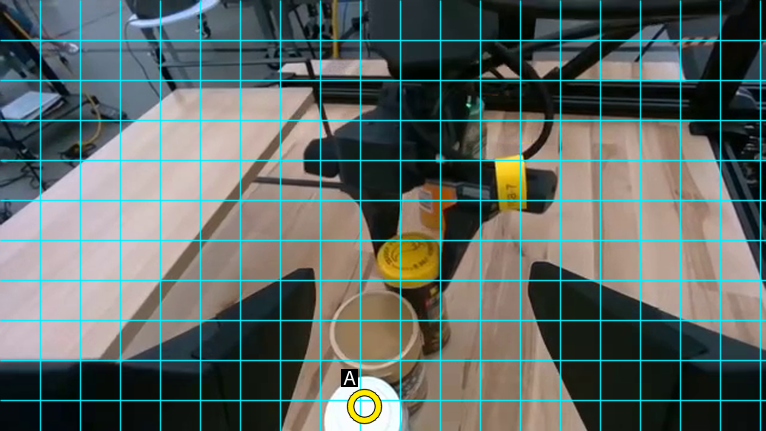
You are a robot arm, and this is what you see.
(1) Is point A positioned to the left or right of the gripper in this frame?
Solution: left
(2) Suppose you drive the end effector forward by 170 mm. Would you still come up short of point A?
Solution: no
